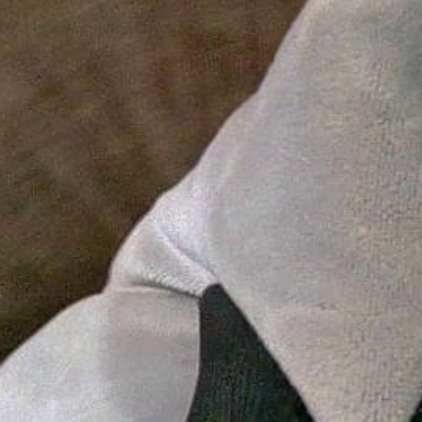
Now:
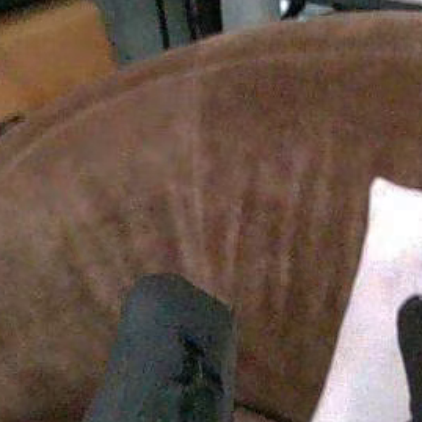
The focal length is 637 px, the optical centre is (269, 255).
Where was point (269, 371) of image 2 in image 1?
hidden
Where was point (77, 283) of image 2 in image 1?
[33, 167]
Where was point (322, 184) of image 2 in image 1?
[267, 2]
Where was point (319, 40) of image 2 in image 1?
out of view
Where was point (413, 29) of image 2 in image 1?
out of view
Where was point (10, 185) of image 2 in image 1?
out of view
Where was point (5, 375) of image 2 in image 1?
out of view
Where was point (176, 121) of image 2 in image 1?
out of view
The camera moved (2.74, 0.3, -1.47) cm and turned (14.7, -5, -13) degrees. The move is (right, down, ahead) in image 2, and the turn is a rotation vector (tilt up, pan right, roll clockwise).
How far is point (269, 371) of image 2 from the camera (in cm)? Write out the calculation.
In image 1: hidden, so can't triangulate
Estimated depth ~ 61.2 cm
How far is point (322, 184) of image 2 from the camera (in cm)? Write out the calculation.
In image 1: (267, 2)
Lens distortion: small
Corrected for the turn = (267, 2) rotated by (-14.7, 5, 13) degrees = (357, 187)
Disparity in x = 357 - 322 = 35 px
Pixels from centre = 357 - 269 = 88 px
Depth = (focal length * move right - pixels from centre * move ahead) / disparity = (637 * 2.74 - 88 * (-1.47)) / 35 = (1745.38 - (-129.36)) / 35 = 1874.74 / 35 = 53.6 cm
